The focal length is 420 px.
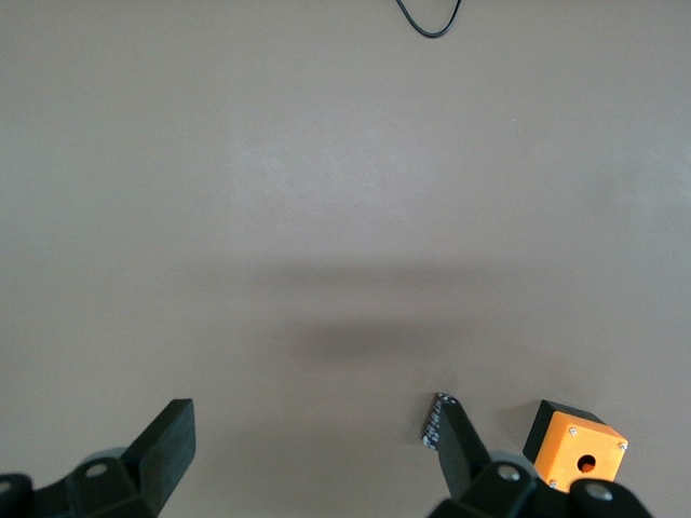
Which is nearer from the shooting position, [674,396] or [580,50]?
[580,50]

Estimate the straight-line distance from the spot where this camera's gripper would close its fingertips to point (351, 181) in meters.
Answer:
0.355

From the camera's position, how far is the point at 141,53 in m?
0.467

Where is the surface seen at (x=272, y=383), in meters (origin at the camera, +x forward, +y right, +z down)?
(0.513, -0.093, 0.151)

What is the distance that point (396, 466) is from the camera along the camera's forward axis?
0.527 metres

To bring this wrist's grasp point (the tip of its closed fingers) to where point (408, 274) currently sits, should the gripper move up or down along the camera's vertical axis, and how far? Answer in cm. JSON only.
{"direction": "up", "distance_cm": 4.3}

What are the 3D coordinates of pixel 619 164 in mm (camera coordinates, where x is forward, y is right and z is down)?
(484, 317, -112)

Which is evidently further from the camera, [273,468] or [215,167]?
[273,468]

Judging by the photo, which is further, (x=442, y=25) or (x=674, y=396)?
(x=674, y=396)

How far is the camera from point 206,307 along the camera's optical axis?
0.502 meters

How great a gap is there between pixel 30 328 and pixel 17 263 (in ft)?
0.262

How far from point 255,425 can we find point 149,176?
1.074 ft

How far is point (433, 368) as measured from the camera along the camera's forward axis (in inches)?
20.16

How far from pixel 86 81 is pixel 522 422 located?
2.162ft

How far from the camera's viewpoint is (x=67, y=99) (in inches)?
18.61

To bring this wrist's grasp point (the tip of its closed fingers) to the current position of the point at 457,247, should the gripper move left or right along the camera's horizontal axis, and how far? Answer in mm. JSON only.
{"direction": "right", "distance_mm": 140}

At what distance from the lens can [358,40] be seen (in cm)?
46.6

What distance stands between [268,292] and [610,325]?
418mm

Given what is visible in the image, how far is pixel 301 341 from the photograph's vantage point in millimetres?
507

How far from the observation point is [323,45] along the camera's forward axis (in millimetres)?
467

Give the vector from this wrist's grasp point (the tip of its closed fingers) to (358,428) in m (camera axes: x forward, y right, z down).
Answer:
(0.357, 0.024, 0.151)

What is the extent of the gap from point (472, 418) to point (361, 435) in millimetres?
141

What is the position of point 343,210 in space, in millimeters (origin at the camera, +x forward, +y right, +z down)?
(489, -5, -58)

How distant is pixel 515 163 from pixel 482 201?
0.058 metres

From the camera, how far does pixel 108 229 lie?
490 millimetres
